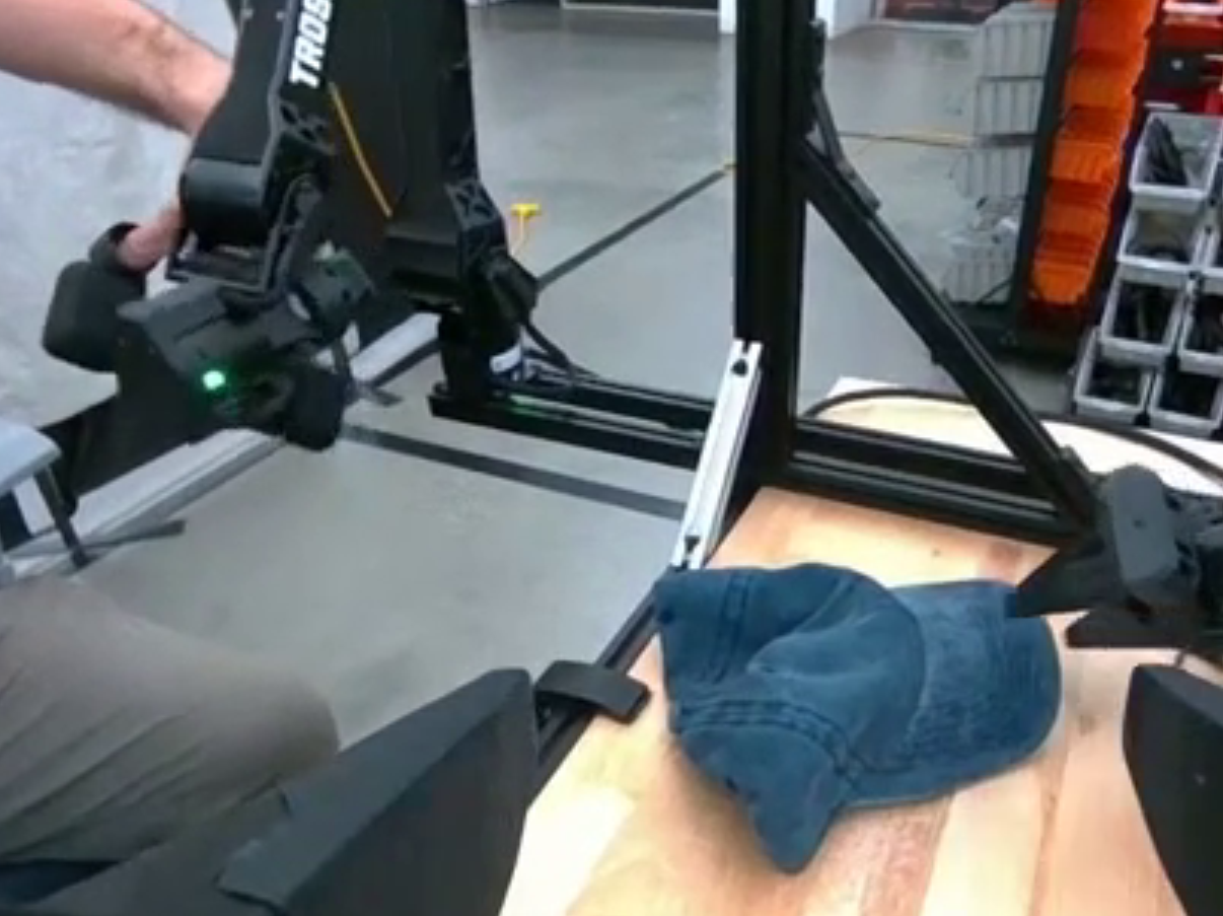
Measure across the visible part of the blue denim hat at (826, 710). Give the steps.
Actual size ≈ 19.3 cm
Endpoints: (673, 730), (1060, 681)
Apparent size = √((1060 - 673)² + (730 - 681)²) = 390 px
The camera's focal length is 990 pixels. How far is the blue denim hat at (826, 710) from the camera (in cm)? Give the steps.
Distance from the camera = focal length × actual size / apparent size = 990 × 19.3 / 390 = 49.0 cm
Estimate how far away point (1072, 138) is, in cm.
238.2
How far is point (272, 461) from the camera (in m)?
2.319
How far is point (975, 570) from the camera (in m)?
0.617
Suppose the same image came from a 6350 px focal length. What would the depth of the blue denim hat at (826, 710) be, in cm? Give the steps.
Distance from the camera = focal length × actual size / apparent size = 6350 × 19.3 / 390 = 314.2 cm
